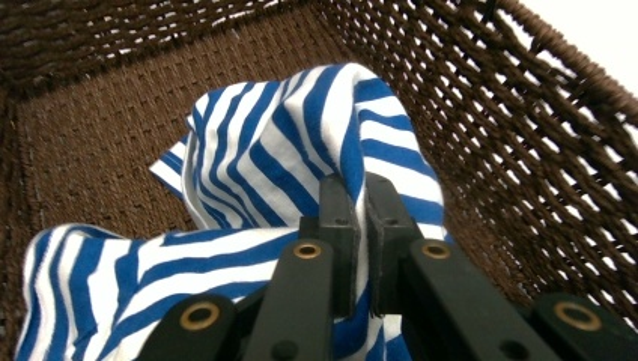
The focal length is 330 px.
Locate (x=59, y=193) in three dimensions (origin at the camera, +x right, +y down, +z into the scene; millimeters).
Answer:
(-174, 9, 218)

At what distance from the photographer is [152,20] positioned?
0.26m

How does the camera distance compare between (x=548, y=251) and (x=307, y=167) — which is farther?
(x=548, y=251)

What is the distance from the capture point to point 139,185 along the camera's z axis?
0.22 meters

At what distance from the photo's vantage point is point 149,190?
0.718 feet

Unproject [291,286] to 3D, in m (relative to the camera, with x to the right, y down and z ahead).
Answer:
(-0.005, 0.020, 0.061)

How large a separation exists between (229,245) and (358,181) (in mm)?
68

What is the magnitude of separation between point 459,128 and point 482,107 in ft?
0.07

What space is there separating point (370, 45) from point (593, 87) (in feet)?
0.51

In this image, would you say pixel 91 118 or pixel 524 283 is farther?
pixel 91 118

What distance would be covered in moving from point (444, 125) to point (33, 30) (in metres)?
0.28

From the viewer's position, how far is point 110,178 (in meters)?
0.22

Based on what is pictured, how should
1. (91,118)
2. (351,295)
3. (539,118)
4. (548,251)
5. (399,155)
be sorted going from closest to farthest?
(351,295) < (399,155) < (539,118) < (548,251) < (91,118)

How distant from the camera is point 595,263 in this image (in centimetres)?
14.5

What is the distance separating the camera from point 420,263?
0.222 ft

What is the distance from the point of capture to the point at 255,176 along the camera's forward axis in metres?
0.15

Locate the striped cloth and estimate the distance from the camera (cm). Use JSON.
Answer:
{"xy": [301, 158], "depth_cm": 12.1}

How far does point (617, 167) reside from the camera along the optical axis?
0.395ft
